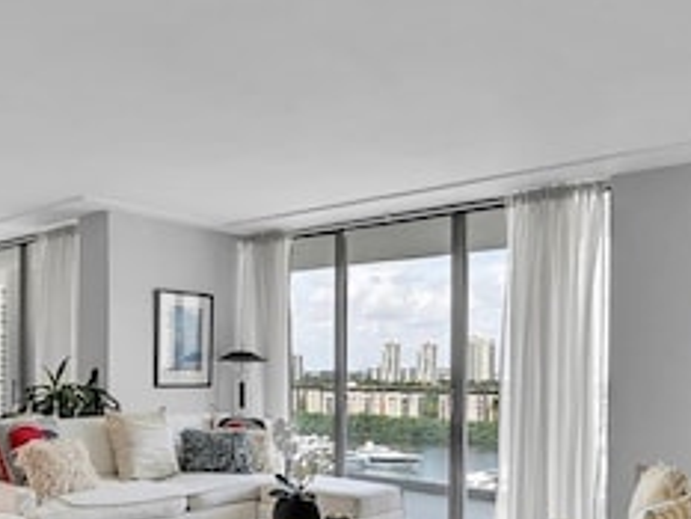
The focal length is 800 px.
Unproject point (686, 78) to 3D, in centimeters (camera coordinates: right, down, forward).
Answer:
(145, -75, 380)

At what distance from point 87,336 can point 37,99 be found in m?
2.88

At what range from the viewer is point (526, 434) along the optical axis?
5500 mm

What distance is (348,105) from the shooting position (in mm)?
4038

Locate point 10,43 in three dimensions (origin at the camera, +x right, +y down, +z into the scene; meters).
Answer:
(-1.36, -0.85, 3.22)

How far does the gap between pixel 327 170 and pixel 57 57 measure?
2149mm

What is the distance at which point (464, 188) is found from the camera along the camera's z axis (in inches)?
223

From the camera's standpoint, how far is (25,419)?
197 inches

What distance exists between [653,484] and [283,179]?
10.0ft

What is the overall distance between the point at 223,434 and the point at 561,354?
2.49m

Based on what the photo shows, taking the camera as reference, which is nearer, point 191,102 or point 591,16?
point 591,16

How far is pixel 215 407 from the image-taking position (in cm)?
697

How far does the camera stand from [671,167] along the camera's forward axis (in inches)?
203

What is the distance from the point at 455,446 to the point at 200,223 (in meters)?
2.83

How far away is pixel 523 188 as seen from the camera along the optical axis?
565cm

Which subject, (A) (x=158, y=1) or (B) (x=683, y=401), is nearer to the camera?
(A) (x=158, y=1)

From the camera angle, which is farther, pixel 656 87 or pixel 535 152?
pixel 535 152

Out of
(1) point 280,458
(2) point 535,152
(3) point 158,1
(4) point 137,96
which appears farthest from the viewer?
(1) point 280,458

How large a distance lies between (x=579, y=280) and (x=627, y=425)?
0.98m

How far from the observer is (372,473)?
6468mm

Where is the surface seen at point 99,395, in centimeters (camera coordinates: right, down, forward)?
(-195, 109, 598)

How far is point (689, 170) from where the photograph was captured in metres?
5.11

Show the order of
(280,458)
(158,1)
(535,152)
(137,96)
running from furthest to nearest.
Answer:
(280,458) > (535,152) > (137,96) > (158,1)
